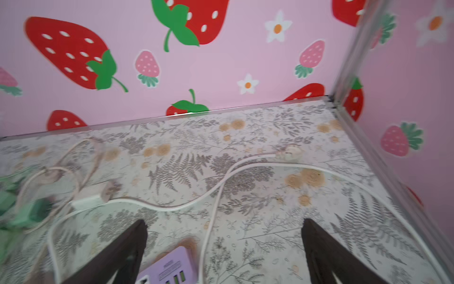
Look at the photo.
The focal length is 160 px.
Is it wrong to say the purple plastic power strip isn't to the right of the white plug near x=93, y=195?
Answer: yes
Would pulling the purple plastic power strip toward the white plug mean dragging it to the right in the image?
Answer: no
